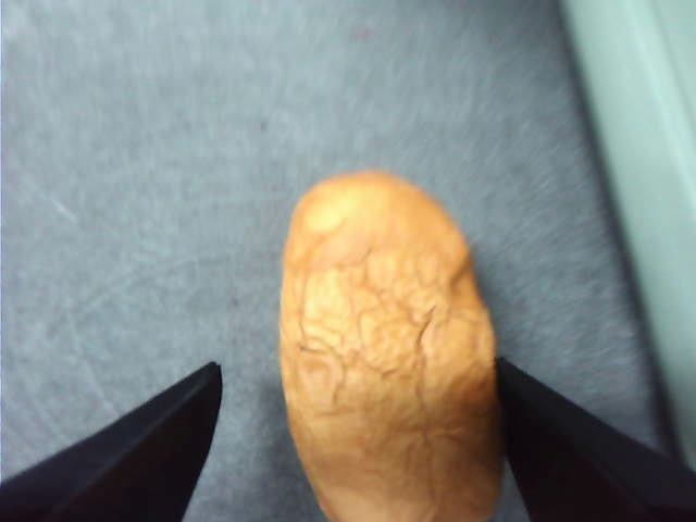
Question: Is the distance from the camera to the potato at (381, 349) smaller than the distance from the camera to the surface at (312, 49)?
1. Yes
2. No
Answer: 1

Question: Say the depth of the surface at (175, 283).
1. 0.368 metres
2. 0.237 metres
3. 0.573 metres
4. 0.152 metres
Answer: 4

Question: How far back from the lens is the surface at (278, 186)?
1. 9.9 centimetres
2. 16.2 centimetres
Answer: 2

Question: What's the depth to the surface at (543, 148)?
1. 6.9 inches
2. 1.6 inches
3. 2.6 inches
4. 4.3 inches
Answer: 1

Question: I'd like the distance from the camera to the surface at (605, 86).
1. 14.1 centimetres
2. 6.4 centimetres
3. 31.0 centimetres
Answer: 1

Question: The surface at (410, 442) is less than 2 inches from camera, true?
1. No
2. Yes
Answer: 1

